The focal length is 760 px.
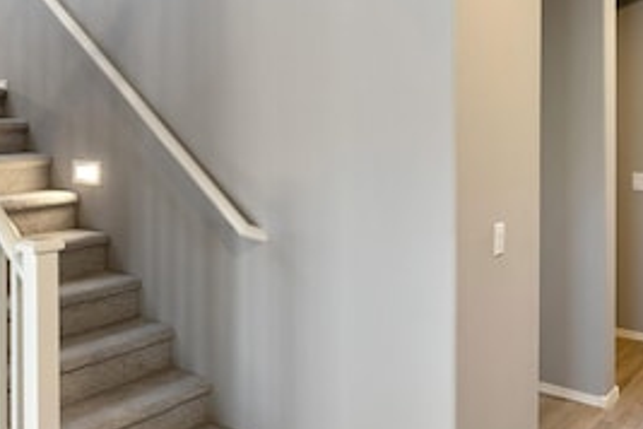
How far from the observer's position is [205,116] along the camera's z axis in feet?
10.5

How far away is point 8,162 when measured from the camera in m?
3.63

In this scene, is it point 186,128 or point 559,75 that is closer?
point 186,128

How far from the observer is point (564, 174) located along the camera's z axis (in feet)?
13.3

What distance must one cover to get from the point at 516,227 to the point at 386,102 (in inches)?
30.2

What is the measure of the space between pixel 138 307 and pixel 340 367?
1.08 meters

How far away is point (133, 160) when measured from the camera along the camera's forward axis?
136 inches

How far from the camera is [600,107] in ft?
12.7

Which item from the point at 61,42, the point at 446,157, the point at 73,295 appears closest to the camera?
the point at 446,157

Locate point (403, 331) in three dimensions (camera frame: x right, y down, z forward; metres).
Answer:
(0.28, 0.40, 2.71)

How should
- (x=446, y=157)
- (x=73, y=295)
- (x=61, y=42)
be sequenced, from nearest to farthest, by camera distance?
1. (x=446, y=157)
2. (x=73, y=295)
3. (x=61, y=42)

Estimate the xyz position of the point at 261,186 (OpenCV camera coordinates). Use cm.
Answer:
(-25, -12, 304)

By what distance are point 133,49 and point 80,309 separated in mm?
1197

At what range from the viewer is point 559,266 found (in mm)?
4112

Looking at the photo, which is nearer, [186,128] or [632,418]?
[186,128]

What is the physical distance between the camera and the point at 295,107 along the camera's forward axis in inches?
114

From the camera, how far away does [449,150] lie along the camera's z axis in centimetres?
252

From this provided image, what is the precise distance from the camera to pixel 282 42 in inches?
114

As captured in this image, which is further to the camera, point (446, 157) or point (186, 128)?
point (186, 128)

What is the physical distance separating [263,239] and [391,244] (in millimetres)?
578

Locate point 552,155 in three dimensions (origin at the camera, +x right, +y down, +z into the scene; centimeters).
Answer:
(124, -33, 410)

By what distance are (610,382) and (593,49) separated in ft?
5.69

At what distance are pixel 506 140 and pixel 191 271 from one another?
1439 millimetres
